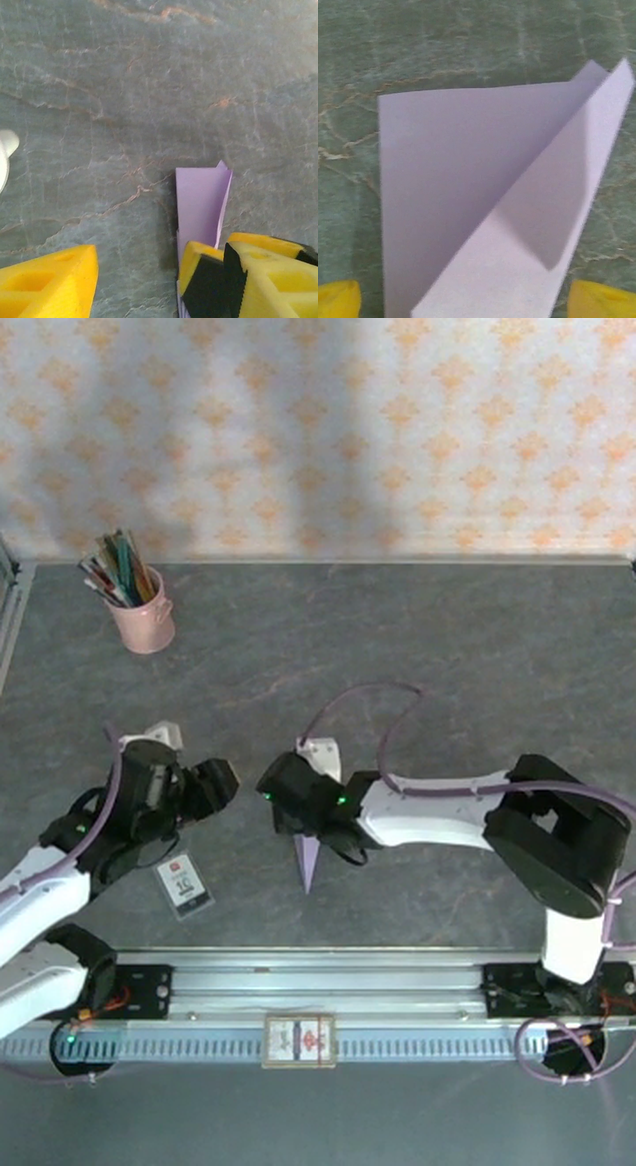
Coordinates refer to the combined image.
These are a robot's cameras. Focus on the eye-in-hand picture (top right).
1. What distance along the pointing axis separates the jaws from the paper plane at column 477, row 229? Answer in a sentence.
The paper plane at column 477, row 229 lies ahead of the gripper tips, along the gripper axis, by 20 millimetres.
